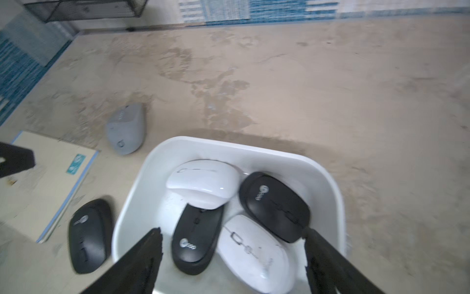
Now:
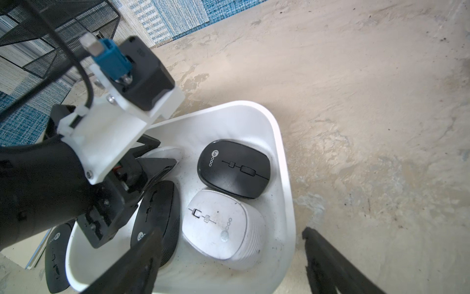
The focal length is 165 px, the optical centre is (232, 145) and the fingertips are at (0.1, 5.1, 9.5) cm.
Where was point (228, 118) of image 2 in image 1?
[282, 163]
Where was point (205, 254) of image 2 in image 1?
[240, 279]
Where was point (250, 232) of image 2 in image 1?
[287, 277]
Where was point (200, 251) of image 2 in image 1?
[236, 274]
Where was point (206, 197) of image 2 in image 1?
[247, 226]
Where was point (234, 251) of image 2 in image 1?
[271, 289]
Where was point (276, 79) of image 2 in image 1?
[319, 114]
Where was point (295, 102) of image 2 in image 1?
[335, 143]
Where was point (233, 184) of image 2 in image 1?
[275, 225]
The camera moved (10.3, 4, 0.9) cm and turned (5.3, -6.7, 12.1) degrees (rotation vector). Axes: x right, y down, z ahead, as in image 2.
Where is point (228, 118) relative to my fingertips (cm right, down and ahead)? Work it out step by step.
Match in image 1: (282, 163)
Lens distortion: small
Without the rotation = (282, 163) rotated by (-5.3, 6.7, -12.1) degrees = (309, 166)
Disparity in x = 309 - 228 = 81 px
Pixels from centre = 309 - 232 = 77 px
Depth = (focal length × move right - pixels from centre × move ahead) / disparity = (165 × 10.3 - 77 × 0.9) / 81 = (1699.5 - 69.3) / 81 = 1630.2 / 81 = 20.1 cm
Right of the camera ≈ -0.5 cm
Down from the camera ≈ -3.0 cm
From the fingertips = (right, down, depth) - fingertips = (-0.5, -3.0, 20.1) - (0.1, 5.1, 9.5) = (-0.6, -8.1, 10.6) cm
Would the fingertips close on that exact spot? no
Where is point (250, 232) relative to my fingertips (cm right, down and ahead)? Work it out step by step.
Match in image 1: (287, 277)
Lens distortion: small
Without the rotation = (287, 277) rotated by (-5.3, 6.7, -12.1) degrees = (348, 294)
Disparity in x = 348 - 250 = 98 px
Pixels from centre = 348 - 232 = 116 px
Depth = (focal length × move right - pixels from centre × move ahead) / disparity = (165 × 10.3 - 116 × 0.9) / 98 = (1699.5 - 104.4) / 98 = 1595.1 / 98 = 16.3 cm
Right of the camera ≈ 1.8 cm
Down from the camera ≈ 8.0 cm
From the fingertips = (right, down, depth) - fingertips = (1.8, 8.0, 16.3) - (0.1, 5.1, 9.5) = (1.7, 2.9, 6.8) cm
Would the fingertips close on that exact spot? no
